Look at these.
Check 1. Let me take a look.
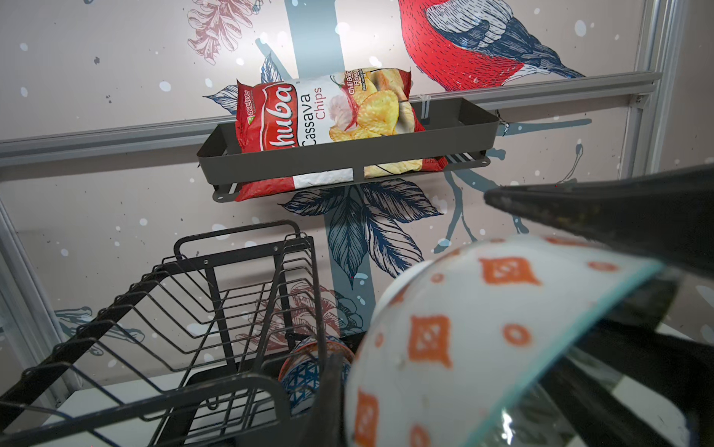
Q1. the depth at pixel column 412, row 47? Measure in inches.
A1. 18.1

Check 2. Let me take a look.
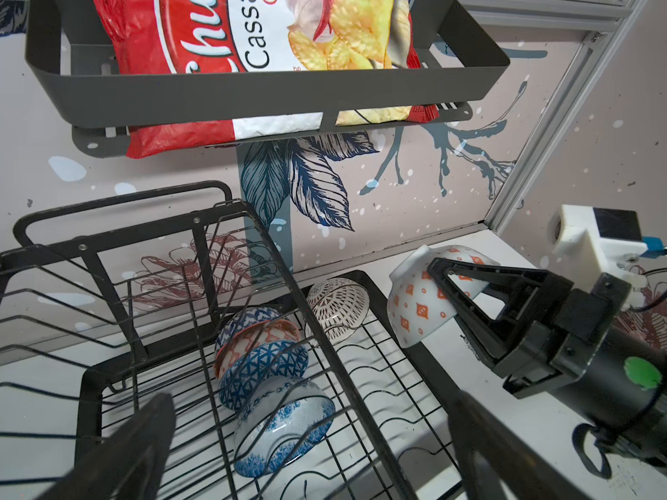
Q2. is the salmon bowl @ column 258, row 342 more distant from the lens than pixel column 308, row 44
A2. Yes

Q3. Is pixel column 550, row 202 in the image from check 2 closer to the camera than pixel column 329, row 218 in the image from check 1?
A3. No

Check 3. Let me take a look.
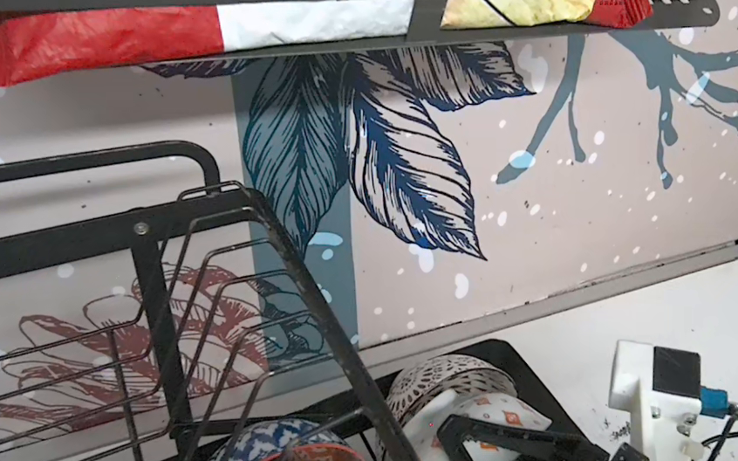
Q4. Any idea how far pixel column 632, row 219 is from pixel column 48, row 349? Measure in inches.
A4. 22.6

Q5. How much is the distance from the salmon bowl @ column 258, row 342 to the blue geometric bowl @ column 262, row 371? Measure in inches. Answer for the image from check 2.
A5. 1.2

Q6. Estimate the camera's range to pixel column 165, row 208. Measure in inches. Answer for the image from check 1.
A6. 18.7

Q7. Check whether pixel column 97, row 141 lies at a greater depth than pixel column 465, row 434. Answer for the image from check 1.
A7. Yes

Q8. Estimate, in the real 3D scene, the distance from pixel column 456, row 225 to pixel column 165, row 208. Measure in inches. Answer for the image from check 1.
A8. 22.9

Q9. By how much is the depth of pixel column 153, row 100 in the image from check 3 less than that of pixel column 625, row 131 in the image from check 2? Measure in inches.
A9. 5.5

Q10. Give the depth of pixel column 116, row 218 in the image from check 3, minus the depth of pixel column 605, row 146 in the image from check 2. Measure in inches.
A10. -11.8

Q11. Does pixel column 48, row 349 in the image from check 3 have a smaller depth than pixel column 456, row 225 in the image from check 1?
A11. Yes

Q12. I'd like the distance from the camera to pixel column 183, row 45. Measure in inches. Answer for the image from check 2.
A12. 7.5

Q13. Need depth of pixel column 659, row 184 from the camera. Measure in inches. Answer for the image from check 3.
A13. 24.8

